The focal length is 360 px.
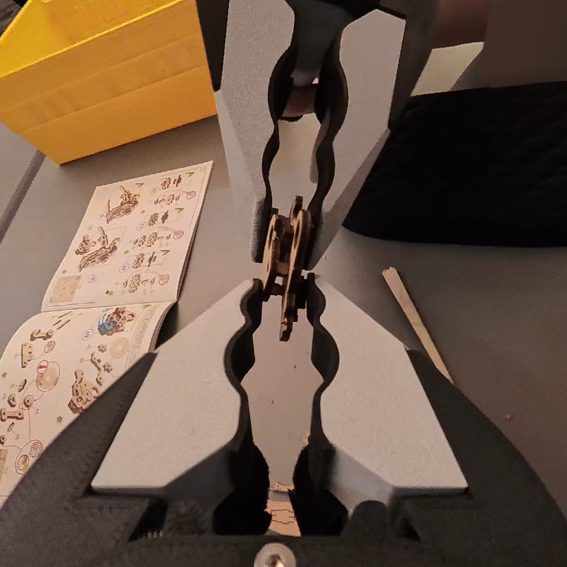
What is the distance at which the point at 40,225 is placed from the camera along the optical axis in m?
0.403

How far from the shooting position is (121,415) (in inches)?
2.98

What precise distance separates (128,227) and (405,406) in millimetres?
331

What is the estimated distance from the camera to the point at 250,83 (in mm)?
142

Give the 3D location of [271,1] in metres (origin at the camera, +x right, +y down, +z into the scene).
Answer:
(-0.004, -0.103, 0.144)

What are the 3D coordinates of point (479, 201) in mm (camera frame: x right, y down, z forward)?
(117, -47, 220)

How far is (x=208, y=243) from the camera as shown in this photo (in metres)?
0.304

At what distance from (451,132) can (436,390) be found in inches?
9.05

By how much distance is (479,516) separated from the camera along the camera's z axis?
0.056 meters

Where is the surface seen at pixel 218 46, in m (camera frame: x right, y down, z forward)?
(-0.024, -0.085, 0.141)

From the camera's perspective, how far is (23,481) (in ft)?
0.205

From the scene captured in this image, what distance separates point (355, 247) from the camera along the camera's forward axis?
0.837 ft

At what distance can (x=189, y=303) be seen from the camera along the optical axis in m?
0.276

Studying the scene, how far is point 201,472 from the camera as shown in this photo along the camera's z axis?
0.064m
